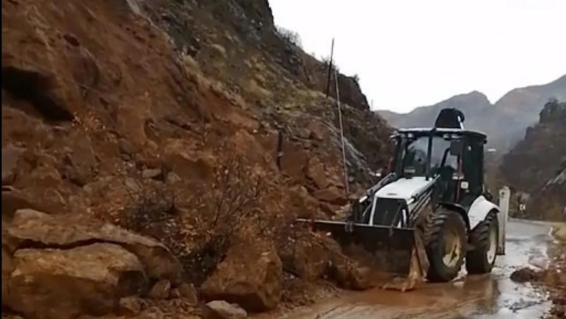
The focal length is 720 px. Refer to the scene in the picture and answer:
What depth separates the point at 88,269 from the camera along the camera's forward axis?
7441 millimetres

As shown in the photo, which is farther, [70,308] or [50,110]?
[50,110]

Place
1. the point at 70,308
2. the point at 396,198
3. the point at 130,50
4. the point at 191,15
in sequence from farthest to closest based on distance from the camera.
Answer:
the point at 191,15 → the point at 130,50 → the point at 396,198 → the point at 70,308

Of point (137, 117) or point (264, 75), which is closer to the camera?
point (137, 117)

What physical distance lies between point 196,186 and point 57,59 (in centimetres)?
328

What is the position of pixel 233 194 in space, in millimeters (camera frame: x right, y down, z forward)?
(-691, 489, 10062)

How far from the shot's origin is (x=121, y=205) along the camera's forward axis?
9.55 m

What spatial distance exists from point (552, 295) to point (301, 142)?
379 inches

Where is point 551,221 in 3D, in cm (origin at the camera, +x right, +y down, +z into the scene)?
(1620, 375, 4359)

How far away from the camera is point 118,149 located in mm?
12047

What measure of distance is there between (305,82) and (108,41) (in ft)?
48.6

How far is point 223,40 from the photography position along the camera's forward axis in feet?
80.5

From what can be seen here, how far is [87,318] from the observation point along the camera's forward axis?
731 cm

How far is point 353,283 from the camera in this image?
11547 millimetres

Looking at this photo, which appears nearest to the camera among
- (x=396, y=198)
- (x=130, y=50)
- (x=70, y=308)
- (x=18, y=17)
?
(x=70, y=308)

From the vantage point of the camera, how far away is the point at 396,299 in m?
10.8

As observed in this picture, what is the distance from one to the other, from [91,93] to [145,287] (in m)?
5.68

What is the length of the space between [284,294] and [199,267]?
1300 mm

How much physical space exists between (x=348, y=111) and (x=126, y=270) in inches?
849

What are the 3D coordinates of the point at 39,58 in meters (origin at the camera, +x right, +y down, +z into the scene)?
(-3.69, -1.53, 10.96)

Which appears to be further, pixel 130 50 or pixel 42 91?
pixel 130 50

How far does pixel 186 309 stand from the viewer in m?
8.28

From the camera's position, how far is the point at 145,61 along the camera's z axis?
1548 centimetres
